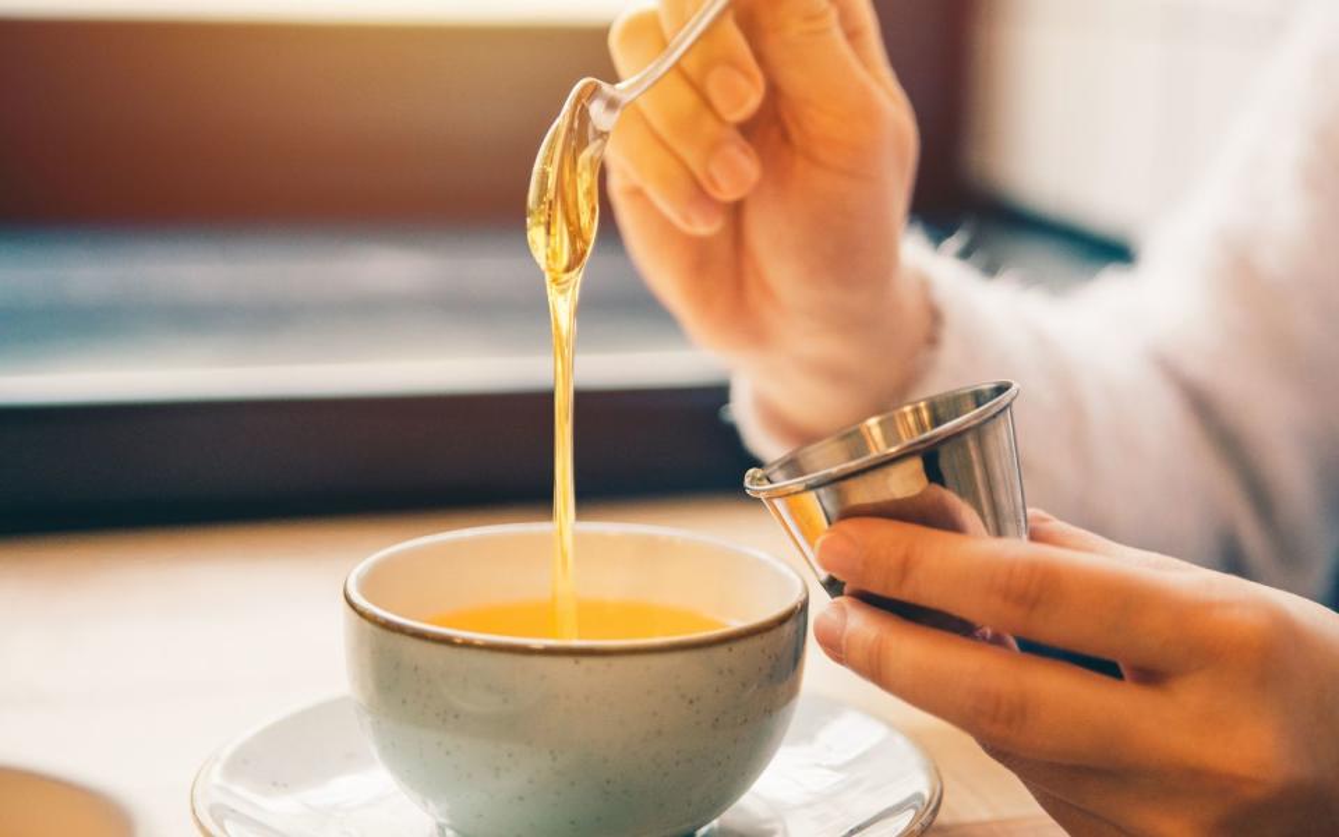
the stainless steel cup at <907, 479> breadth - 5.4 cm
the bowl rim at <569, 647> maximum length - 9.9 cm
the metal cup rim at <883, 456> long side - 6.1 cm
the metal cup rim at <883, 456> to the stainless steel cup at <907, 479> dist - 1.0 cm
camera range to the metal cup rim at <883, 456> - 47.3 cm
